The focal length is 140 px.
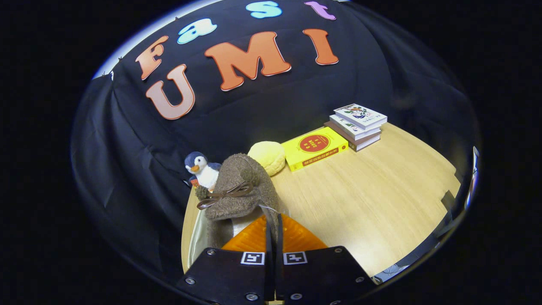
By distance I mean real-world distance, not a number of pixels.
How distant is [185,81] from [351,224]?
0.929 m

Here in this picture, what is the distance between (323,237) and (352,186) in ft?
0.680

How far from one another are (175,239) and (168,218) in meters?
0.175

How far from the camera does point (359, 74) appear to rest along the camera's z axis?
63.3cm

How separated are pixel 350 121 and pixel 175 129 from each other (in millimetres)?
952

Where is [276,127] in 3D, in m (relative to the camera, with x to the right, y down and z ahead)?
(0.029, -0.155, 0.761)

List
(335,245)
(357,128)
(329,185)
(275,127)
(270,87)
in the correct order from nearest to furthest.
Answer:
(335,245) < (329,185) < (357,128) < (270,87) < (275,127)

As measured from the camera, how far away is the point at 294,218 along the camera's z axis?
0.365 meters

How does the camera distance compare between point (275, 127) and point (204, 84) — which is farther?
point (275, 127)

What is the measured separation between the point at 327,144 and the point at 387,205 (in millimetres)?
369

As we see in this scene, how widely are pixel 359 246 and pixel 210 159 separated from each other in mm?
894

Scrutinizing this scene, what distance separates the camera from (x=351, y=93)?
703 millimetres

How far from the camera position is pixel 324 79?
64.0 cm

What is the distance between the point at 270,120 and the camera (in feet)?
2.417

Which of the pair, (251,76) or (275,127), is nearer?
(251,76)

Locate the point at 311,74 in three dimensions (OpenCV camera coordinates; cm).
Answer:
(21.0, -47.9, 61.5)

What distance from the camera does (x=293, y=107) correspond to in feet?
2.325

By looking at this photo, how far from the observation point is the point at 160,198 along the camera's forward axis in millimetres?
658

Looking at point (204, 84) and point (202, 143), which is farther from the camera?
point (202, 143)

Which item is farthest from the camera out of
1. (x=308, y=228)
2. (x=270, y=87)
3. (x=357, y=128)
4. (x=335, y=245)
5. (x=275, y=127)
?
(x=275, y=127)

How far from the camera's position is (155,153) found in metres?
0.727

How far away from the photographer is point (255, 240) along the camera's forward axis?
3.47 inches

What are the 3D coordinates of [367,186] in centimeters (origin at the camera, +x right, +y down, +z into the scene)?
(30.3, 11.9, 35.6)
